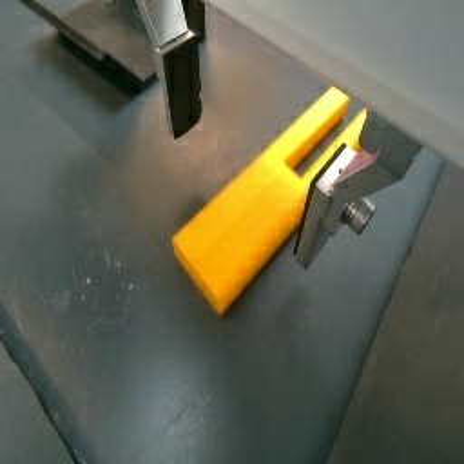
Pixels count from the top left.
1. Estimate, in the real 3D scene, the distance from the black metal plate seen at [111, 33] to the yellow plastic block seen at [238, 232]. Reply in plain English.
Roughly 20.1 centimetres.
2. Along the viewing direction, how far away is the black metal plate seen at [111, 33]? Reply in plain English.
Approximately 25.2 centimetres.
